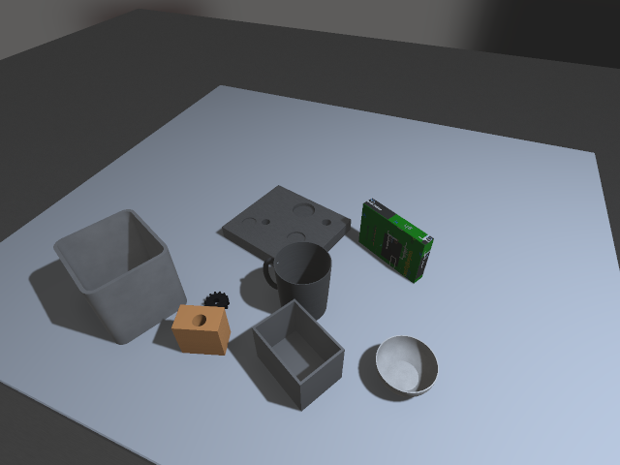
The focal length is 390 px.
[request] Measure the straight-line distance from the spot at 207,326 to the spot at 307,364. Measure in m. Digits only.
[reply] 0.172
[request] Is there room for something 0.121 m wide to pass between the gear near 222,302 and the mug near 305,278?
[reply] no
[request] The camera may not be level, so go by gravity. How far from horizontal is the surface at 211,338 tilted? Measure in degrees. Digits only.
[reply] 90
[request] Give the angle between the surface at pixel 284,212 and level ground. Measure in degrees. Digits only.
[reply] 0
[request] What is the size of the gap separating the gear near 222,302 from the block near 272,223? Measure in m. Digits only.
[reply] 0.111
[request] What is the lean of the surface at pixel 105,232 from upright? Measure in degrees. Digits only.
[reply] 0
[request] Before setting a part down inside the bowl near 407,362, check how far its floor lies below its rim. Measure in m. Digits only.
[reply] 0.042
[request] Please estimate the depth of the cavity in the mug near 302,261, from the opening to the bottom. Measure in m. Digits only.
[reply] 0.112
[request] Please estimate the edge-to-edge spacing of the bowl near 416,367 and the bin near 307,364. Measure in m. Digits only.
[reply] 0.050
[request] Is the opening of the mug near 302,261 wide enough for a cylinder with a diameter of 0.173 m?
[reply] no
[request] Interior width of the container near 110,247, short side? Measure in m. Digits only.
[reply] 0.126
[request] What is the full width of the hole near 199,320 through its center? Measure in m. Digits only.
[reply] 0.022
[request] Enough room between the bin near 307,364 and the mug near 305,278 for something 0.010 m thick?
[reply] no
